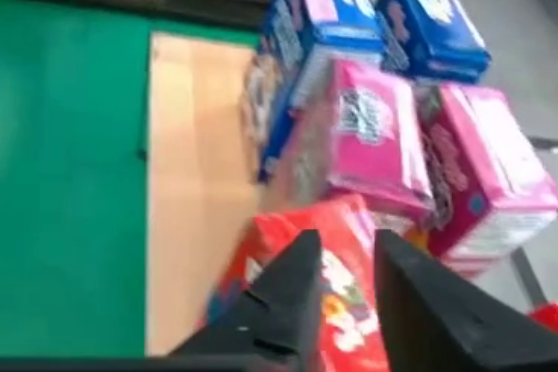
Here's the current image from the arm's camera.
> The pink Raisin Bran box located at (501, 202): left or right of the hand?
right
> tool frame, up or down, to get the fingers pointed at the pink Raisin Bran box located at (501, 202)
down
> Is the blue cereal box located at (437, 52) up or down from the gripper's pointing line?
up
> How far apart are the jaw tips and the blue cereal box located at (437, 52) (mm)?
174
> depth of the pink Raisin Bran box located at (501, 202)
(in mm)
199
